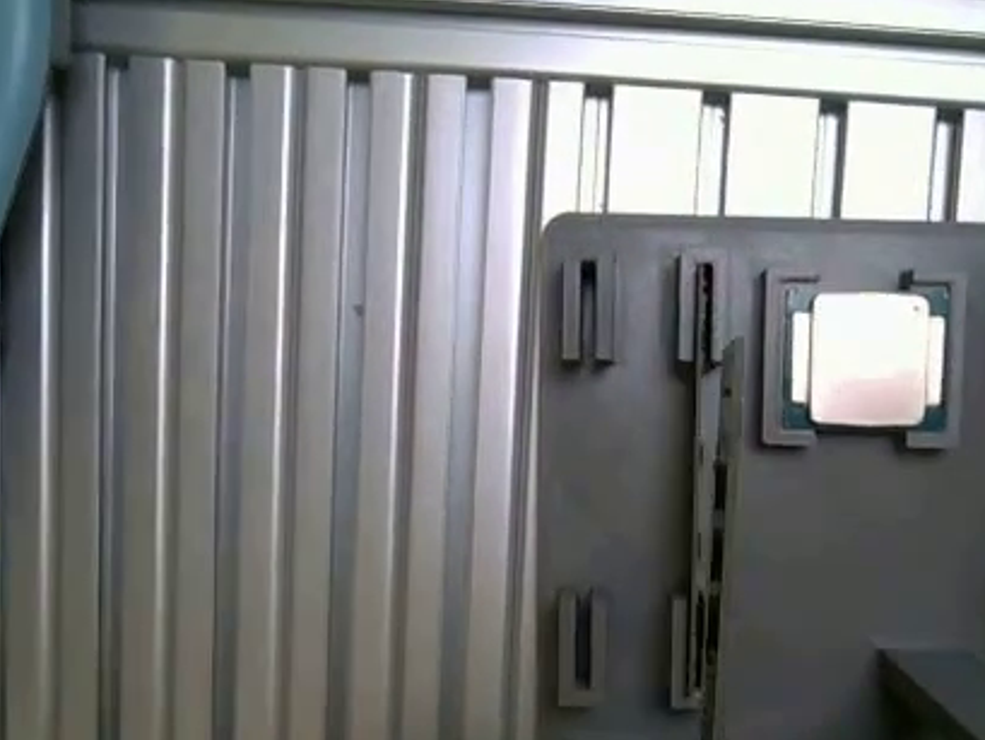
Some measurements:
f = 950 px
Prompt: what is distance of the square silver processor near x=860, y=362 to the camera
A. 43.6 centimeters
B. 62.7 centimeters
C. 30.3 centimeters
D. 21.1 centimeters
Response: C. 30.3 centimeters

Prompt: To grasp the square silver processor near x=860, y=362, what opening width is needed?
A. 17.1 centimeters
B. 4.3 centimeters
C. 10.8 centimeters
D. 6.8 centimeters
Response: B. 4.3 centimeters

